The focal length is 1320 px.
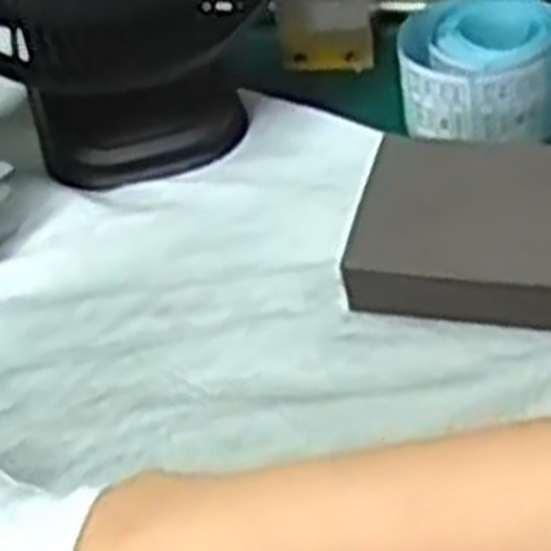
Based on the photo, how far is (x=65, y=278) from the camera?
0.502 metres

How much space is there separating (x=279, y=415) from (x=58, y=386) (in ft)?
0.276

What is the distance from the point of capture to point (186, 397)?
451 mm

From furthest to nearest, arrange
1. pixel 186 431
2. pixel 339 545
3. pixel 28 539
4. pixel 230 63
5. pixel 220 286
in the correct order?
pixel 230 63, pixel 220 286, pixel 186 431, pixel 28 539, pixel 339 545

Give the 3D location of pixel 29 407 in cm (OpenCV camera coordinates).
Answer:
(-8.4, 4.5, 46.5)

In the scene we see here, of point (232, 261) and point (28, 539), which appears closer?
point (28, 539)

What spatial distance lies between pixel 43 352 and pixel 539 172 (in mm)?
189

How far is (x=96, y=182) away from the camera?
55.5cm

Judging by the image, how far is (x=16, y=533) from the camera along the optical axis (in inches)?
14.06

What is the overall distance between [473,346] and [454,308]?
0.016m

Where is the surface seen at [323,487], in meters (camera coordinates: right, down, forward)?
(0.012, 0.053, 0.328)

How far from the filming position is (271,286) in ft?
1.603

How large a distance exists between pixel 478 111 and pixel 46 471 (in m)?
0.215

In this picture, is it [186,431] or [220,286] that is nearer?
[186,431]

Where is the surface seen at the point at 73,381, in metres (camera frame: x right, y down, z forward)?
(-0.070, 0.037, 0.469)

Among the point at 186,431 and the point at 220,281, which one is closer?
the point at 186,431

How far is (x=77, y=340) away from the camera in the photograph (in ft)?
1.577

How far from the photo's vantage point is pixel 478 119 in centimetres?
52.1

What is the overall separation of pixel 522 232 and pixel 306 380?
92mm

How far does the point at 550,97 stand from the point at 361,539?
0.272m

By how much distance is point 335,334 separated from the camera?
1.525ft

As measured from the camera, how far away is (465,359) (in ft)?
1.448

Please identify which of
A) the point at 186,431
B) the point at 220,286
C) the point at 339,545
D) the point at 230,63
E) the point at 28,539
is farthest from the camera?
the point at 230,63
